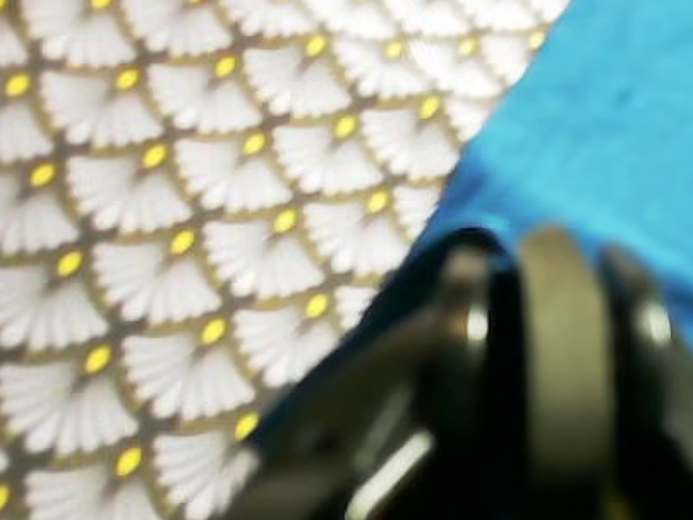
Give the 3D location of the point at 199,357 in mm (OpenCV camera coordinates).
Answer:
(-36, 26, 248)

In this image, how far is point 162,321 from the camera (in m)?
0.251

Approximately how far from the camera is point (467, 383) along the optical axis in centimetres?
9.7

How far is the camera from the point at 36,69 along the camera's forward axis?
284mm

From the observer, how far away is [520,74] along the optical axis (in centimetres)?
32.2

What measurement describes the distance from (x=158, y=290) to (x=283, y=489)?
0.180 meters

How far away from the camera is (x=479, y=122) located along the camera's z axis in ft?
1.004

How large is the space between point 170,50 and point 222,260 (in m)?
0.071

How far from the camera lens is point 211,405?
24.2cm

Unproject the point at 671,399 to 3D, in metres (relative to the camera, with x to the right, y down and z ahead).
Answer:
(0.032, 0.014, 0.087)

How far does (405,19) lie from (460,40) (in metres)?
0.019

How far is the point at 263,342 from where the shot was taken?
253mm

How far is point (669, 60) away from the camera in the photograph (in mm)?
339

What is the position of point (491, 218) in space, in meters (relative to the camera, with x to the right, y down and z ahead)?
(0.045, -0.012, 0.280)

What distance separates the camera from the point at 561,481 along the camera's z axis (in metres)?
0.090

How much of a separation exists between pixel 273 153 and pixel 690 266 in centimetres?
13.2
